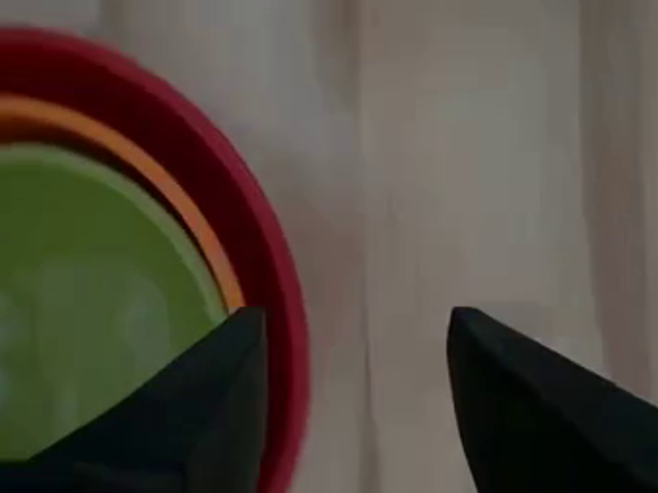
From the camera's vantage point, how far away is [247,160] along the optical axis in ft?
1.117

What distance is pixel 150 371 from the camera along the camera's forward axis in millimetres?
297

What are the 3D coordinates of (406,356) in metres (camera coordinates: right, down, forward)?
(0.041, 0.058, 0.340)

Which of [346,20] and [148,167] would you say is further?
[346,20]

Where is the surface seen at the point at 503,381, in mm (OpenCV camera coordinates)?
(23, 18, 85)

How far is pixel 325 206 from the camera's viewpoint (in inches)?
13.30

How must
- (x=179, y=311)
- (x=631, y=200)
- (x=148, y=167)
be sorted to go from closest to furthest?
1. (x=148, y=167)
2. (x=179, y=311)
3. (x=631, y=200)

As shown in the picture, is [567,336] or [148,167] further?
[567,336]

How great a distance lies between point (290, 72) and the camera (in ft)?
1.092

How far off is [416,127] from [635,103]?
0.346ft

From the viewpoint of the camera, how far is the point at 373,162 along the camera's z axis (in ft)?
1.089

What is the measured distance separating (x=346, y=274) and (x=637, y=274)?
0.473 ft

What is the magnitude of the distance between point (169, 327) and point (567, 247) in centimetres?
19.9

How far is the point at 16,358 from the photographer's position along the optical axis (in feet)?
0.969

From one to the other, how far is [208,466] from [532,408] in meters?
0.039

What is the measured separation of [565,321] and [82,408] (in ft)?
0.795

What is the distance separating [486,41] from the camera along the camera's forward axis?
31.8cm

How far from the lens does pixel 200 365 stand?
81 millimetres

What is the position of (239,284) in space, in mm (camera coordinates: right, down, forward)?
(-35, 15, 248)

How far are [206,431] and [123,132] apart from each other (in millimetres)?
208

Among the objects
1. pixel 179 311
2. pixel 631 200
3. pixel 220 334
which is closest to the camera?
pixel 220 334

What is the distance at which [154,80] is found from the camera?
240mm
